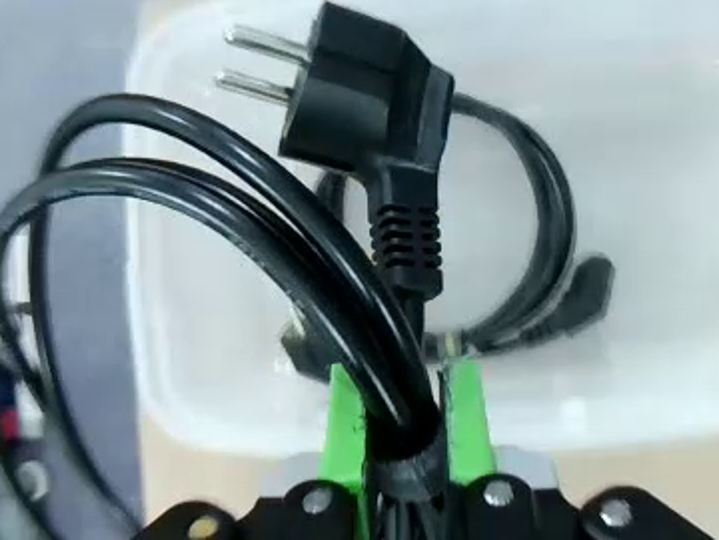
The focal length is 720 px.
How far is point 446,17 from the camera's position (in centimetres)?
34.4

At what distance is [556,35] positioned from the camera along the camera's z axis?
0.362 metres

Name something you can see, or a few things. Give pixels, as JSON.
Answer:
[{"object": "black power cord", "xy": [376, 191]}]

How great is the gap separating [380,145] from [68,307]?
155.2 cm

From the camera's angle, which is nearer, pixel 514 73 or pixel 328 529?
pixel 328 529

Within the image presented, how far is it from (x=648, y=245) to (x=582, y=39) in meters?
0.119

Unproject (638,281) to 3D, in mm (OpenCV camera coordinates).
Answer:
(152, 7, 377)

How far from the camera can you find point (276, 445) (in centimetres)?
31.6

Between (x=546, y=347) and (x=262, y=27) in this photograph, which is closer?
(x=262, y=27)

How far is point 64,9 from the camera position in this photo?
1627mm

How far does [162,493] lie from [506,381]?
240mm

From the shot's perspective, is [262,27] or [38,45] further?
[38,45]

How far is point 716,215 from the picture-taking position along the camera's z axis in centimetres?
36.4

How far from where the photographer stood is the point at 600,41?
0.363 m

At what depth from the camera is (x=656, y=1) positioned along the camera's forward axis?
322mm

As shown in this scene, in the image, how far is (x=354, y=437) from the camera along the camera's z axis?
13.0cm

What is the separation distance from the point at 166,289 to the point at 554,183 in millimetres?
206

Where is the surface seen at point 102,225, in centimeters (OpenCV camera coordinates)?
(-56.9, -9.4, 153.4)
